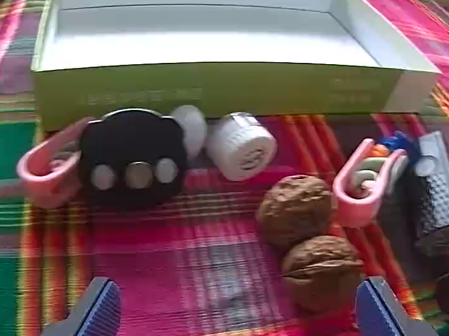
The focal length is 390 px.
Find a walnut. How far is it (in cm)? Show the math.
Position in the image: (296, 209)
Opposite edges: (259, 223), (331, 194)
Span in the image = sqrt((331 - 259)^2 + (223 - 194)^2) = 78 px
Real span: about 3.0 cm
Distance from the camera = focal length * real span / span in the image = 390 * 3.0 / 78 = 15.0 cm
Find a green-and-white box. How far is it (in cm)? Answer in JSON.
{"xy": [161, 37], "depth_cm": 25.0}
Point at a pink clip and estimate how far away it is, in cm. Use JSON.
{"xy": [356, 211], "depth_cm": 16.2}
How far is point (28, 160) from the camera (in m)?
0.14
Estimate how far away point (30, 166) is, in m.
0.14
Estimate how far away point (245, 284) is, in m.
0.15
